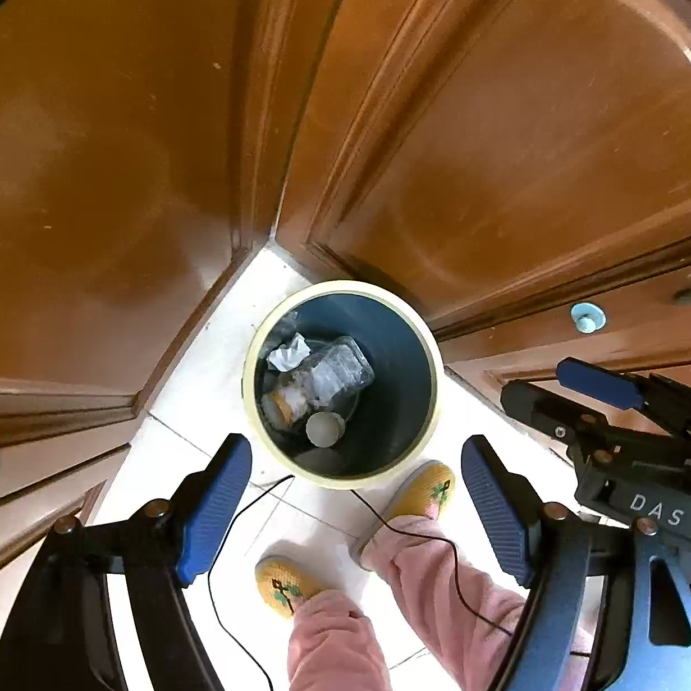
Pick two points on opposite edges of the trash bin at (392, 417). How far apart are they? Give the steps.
Actual span ≈ 23.5 cm
Edge pixels: (252, 341), (434, 425)
Apparent span = √((434 - 252)² + (425 - 341)²) = 200 px
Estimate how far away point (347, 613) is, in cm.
45.8
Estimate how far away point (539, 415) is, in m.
0.135
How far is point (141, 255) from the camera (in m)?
0.205
